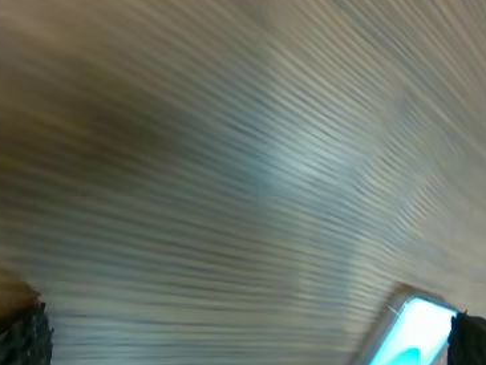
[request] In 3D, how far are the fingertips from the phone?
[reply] About 0.139 m
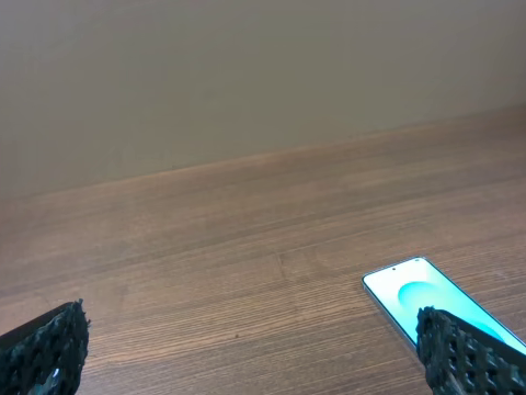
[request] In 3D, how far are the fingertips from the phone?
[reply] About 0.265 m
